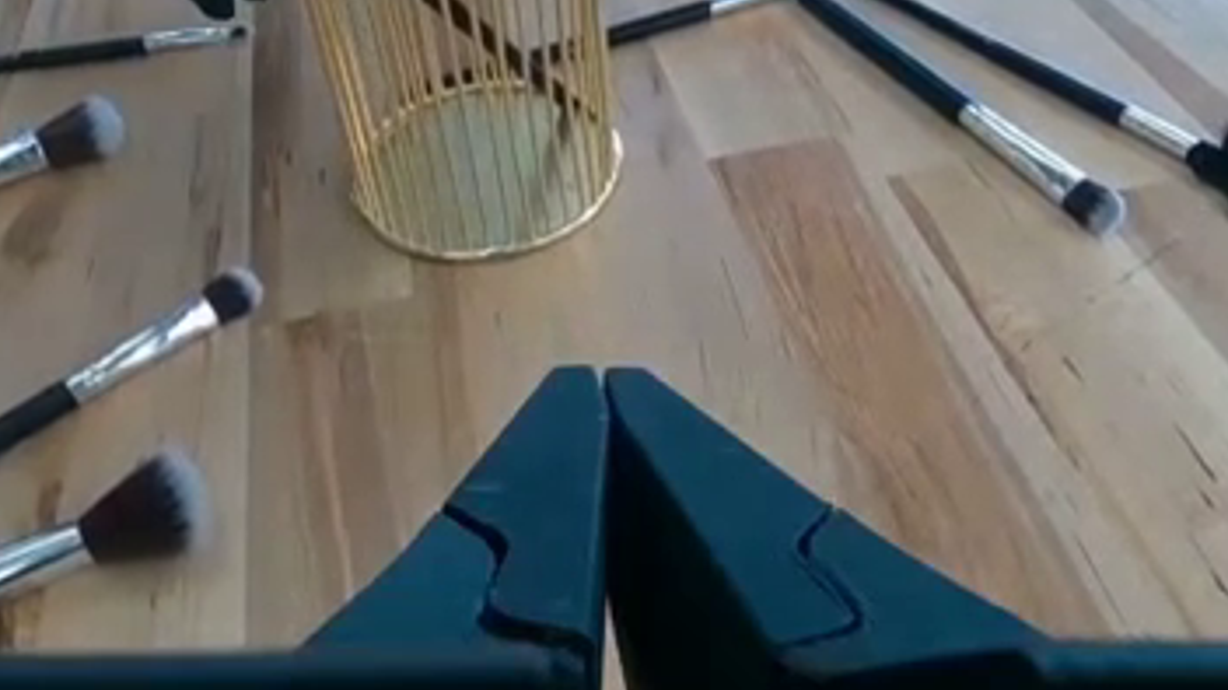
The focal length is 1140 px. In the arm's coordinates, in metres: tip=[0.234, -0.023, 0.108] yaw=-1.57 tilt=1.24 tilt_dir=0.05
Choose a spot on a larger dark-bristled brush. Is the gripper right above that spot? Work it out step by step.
Larger dark-bristled brush: at (78, 138)
Spot straight below the gripper: below the picture
Error right in the picture ≈ -0.162 m
Error up in the picture ≈ 0.221 m
Picture right, in the arm's axes = (cos(yaw), sin(yaw)) = (cos(-1.57), sin(-1.57)) = (0.001, -1.000)
Picture up, in the arm's axes = (-sin(yaw), cos(yaw)) = (1.000, 0.001)
Move = error right × picture right + error up × picture up = -0.162 × (0.001, -1.000) + 0.221 × (1.000, 0.001) = (0.221, 0.162) m
Target = tip + move = (0.234, -0.023) + (0.221, 0.162) = (0.455, 0.139) m
Length of the move = √(0.221² + 0.162²) = 0.274 m
Lined up (within 0.02 m)? 0.274 ≥ 0.02, so no
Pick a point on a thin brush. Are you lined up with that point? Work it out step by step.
Thin brush: at (225, 299)
Spot straight below the gripper: below the picture
Error right in the picture ≈ -0.102 m
Error up in the picture ≈ 0.147 m
Picture right, in the arm's axes = (cos(yaw), sin(yaw)) = (cos(-1.57), sin(-1.57)) = (0.001, -1.000)
Picture up, in the arm's axes = (-sin(yaw), cos(yaw)) = (1.000, 0.001)
Move = error right × picture right + error up × picture up = -0.102 × (0.001, -1.000) + 0.147 × (1.000, 0.001) = (0.147, 0.102) m
Target = tip + move = (0.234, -0.023) + (0.147, 0.102) = (0.381, 0.079) m
Length of the move = √(0.147² + 0.102²) = 0.179 m
Lined up (within 0.02 m)? 0.179 ≥ 0.02, so no
